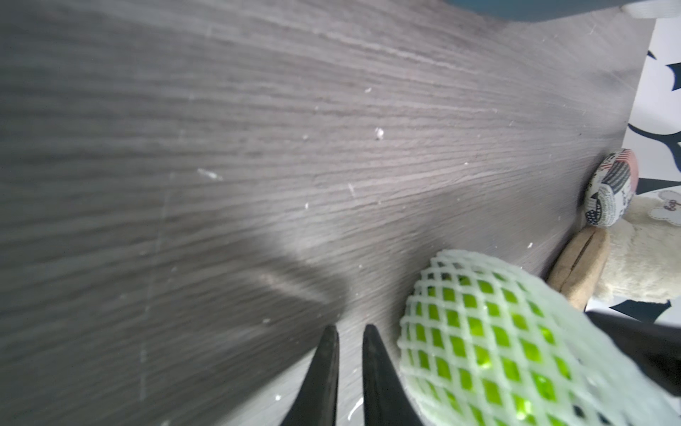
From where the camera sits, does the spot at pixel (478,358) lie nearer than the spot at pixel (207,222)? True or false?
false
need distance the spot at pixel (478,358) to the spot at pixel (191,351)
They're about 3.7 inches apart.
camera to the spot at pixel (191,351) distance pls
It's about 2.7 inches away.
